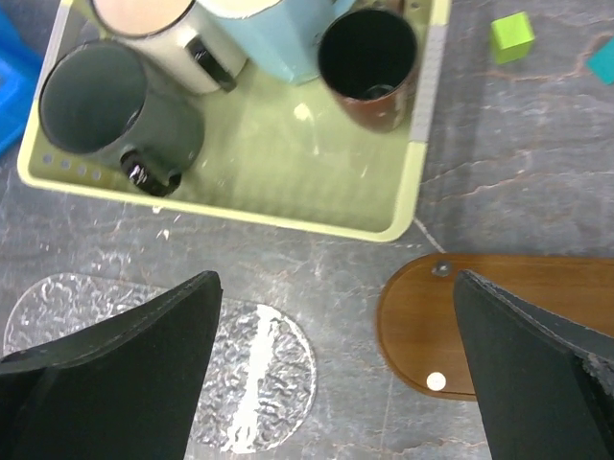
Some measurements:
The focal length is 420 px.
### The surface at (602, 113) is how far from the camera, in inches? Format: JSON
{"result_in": 11.8}

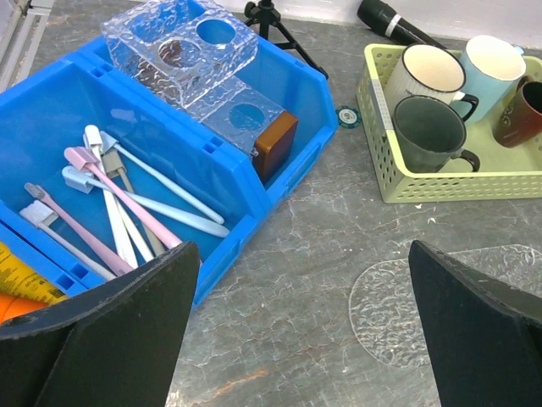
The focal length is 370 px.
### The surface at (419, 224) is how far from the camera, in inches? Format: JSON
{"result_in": 17.8}

